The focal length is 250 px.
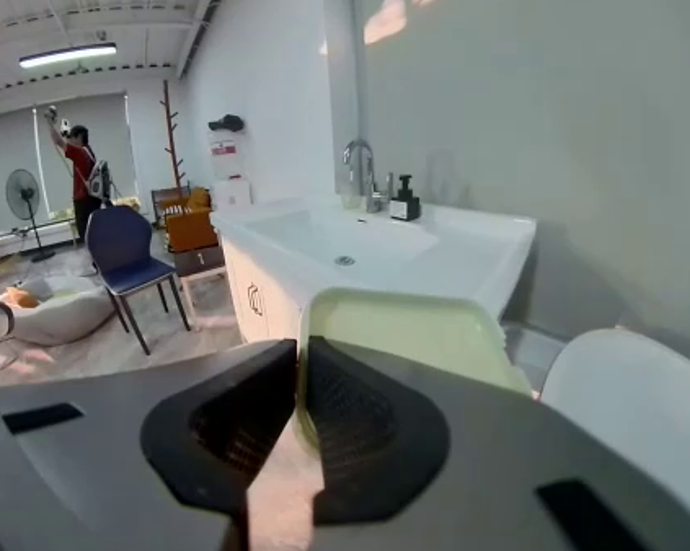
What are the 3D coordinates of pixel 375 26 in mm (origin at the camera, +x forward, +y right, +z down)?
(731, 179, -1047)

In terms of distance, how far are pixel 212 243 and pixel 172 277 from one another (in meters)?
0.972

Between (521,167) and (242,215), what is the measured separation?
3.353 ft

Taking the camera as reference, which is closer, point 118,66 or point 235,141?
point 235,141

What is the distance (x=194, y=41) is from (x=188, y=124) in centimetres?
157.1

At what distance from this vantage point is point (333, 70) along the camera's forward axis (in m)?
0.836

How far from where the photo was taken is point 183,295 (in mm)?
1740

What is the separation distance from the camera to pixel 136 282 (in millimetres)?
1145

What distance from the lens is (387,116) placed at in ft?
2.962

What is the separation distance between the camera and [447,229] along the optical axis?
0.733 metres

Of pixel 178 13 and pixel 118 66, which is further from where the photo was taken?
pixel 118 66

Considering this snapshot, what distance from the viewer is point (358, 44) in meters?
0.826

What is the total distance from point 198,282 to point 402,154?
77.81 inches

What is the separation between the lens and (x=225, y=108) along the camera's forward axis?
178.7cm

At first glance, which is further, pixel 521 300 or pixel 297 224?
pixel 297 224

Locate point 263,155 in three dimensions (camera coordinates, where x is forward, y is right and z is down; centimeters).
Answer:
(150.1, -56.0, -82.1)

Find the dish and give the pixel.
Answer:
[415,335]

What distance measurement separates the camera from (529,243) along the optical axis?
1.841 ft
